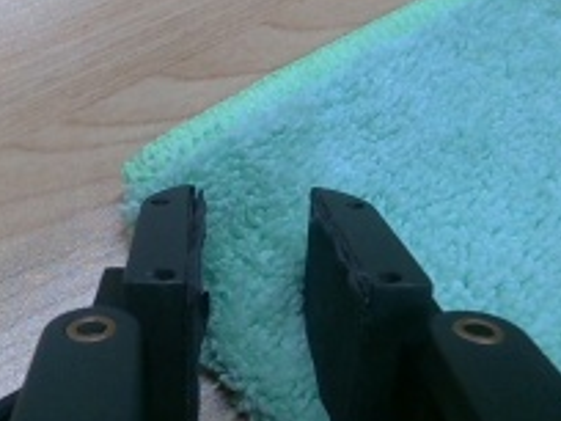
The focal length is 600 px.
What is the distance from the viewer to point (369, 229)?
0.289 feet

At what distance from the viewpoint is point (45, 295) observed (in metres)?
0.105

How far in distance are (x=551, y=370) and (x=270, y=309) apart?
0.148 feet

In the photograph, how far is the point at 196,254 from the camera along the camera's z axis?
0.087 meters

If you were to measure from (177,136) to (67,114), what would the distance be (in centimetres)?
2.9

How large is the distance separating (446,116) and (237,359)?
0.218ft

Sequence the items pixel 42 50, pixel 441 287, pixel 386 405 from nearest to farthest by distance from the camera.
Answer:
pixel 386 405 < pixel 441 287 < pixel 42 50

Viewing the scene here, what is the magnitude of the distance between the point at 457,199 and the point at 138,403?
0.076 m

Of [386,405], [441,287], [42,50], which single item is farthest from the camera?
[42,50]

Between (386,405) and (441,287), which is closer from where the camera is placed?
(386,405)

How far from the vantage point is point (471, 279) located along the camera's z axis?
0.107 metres

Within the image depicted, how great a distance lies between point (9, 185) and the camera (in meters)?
0.113

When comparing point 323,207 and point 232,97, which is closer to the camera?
point 323,207

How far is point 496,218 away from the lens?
11.4cm

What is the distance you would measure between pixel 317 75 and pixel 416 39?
2.6 centimetres

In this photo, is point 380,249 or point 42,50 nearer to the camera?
point 380,249

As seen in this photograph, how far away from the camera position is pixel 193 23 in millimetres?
141

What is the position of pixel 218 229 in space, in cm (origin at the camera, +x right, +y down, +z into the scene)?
(-1.1, 0.3, 10.4)

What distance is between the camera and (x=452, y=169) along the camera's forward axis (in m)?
0.119

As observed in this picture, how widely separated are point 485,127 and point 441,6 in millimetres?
35

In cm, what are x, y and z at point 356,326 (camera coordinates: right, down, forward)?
(0.9, 1.5, 7.7)

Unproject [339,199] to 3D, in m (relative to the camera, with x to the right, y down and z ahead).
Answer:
(0.009, -0.002, 0.096)

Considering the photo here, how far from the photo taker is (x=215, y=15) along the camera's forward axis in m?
0.144
